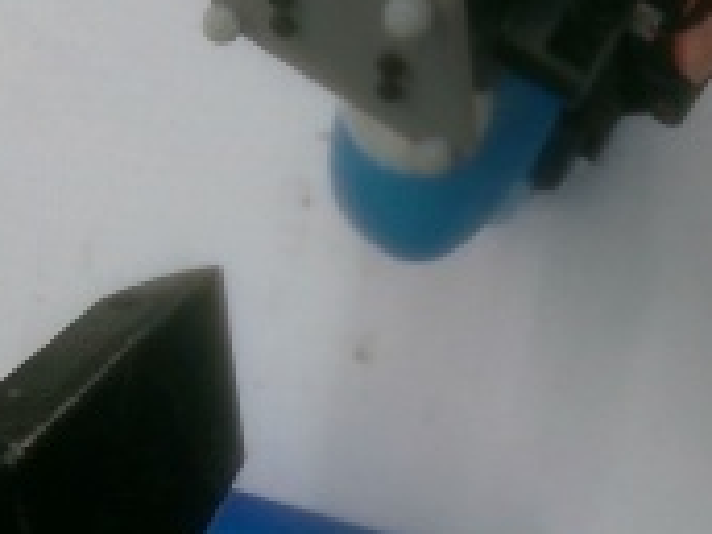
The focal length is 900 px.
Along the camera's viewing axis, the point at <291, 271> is 440 mm out.
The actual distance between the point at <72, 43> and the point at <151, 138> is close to 61 mm.
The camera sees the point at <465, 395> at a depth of 414 mm.
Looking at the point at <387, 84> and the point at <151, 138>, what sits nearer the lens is the point at <387, 84>.
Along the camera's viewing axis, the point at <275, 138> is 434 mm out.
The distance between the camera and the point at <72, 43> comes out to 470 mm.
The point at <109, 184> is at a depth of 474 mm.
